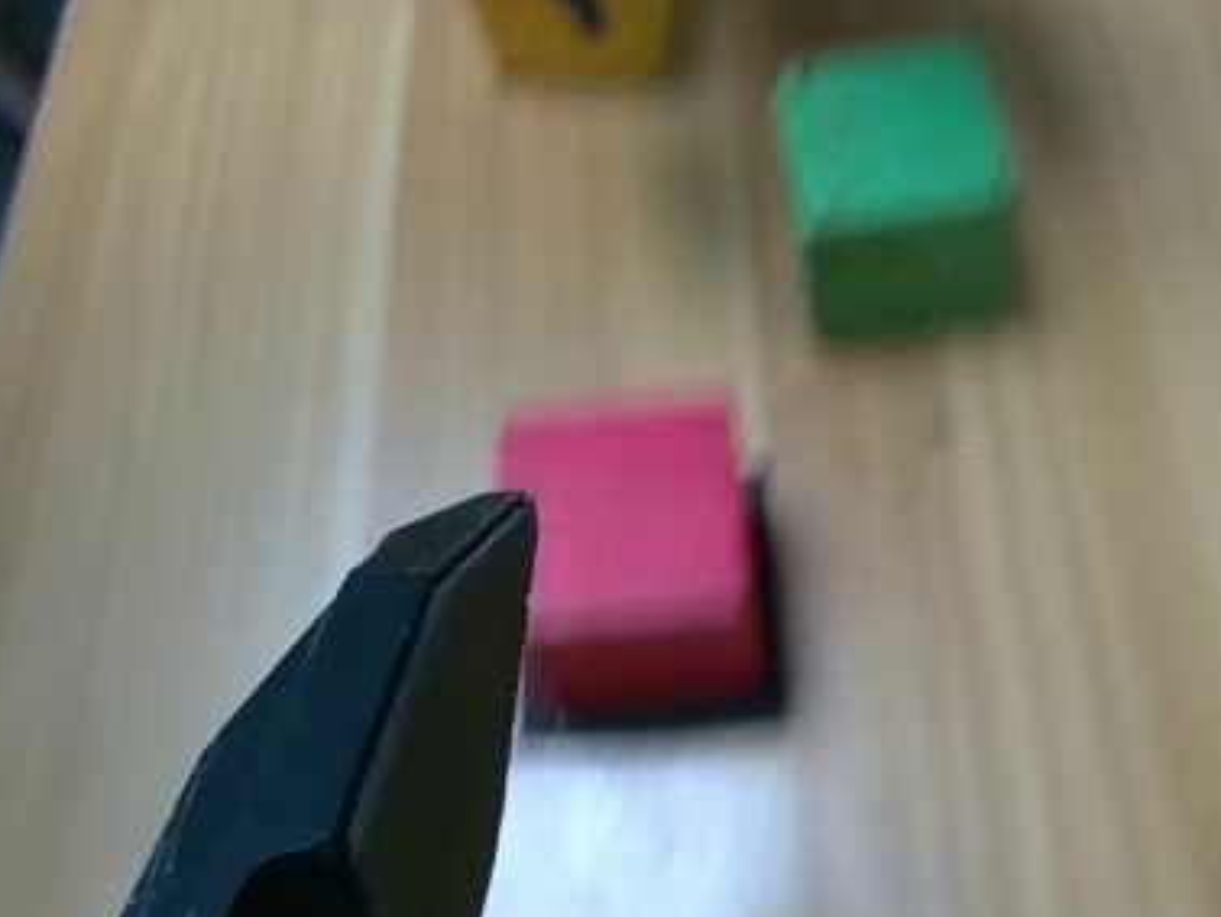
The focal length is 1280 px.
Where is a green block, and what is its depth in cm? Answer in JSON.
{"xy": [889, 131], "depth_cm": 23.6}
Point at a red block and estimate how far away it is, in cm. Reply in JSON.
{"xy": [642, 571], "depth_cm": 19.4}
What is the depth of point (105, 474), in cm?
24.3
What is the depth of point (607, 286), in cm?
26.2
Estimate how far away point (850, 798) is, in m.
0.21
